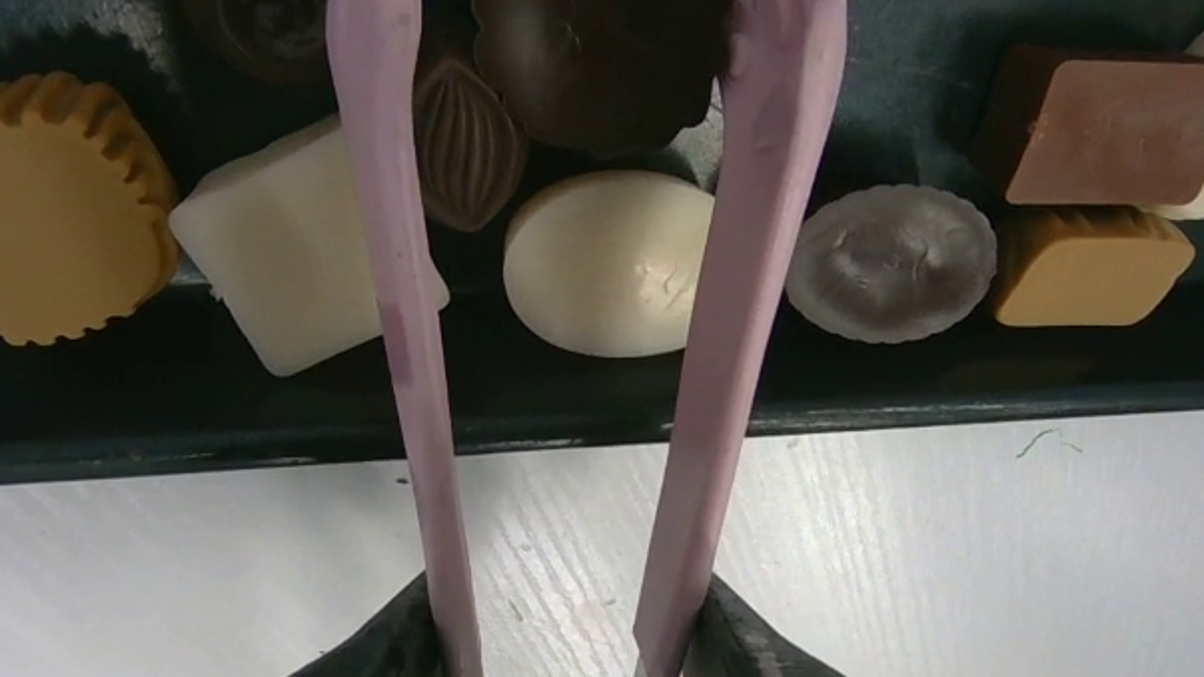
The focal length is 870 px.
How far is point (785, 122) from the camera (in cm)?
8.8
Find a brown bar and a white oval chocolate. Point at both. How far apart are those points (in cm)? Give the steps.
Brown bar: at (1109, 124), depth ≈ 12.6 cm
White oval chocolate: at (609, 230), depth ≈ 11.7 cm
Difference across the image ≈ 7.6 cm
Depth difference = 12.6 - 11.7 = 0.9 cm
Distance = √(difference across the image² + depth difference²) = √(7.6² + 0.9²) = 7.7 cm
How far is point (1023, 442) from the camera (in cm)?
19.3
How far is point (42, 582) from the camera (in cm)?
15.5
